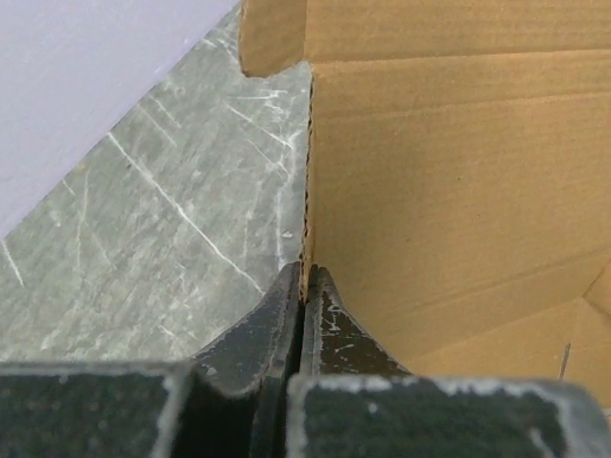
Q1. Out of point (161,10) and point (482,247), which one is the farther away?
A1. point (161,10)

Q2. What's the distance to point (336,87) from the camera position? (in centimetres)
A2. 13.1cm

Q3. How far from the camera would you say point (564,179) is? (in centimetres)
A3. 19.2cm

